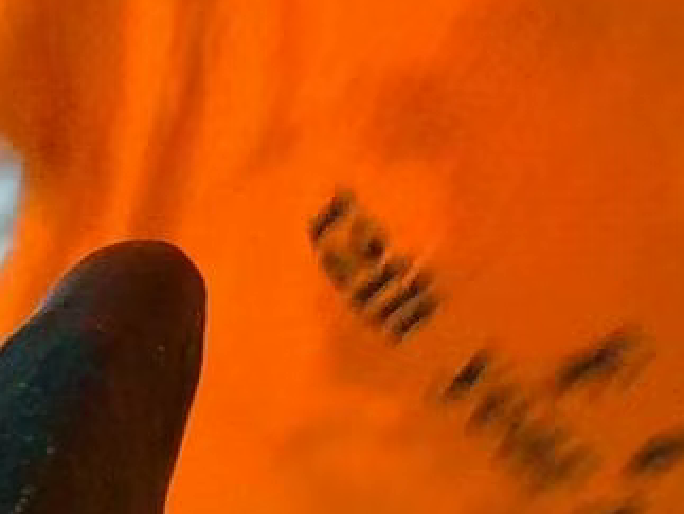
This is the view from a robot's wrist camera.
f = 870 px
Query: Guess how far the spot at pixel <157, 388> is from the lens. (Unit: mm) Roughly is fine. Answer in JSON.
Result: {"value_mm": 84}
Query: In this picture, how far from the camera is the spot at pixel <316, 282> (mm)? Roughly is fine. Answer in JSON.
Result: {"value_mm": 254}
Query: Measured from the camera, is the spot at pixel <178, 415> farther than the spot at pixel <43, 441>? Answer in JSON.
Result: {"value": true}
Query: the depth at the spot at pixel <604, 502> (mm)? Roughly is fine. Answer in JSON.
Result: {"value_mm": 257}
